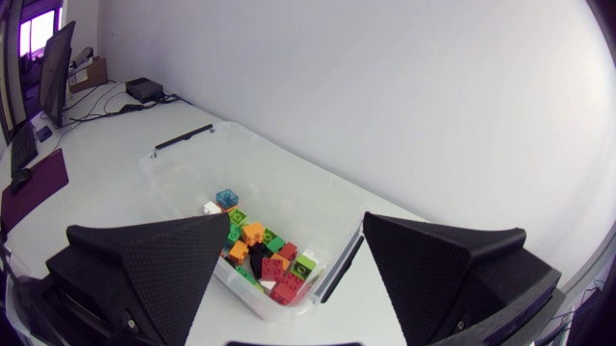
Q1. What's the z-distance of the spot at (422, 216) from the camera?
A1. 53.9 cm

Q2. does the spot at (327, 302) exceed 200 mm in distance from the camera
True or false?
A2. true

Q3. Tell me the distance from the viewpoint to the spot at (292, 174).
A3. 32.4 cm

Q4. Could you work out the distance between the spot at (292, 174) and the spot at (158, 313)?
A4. 28.1 cm

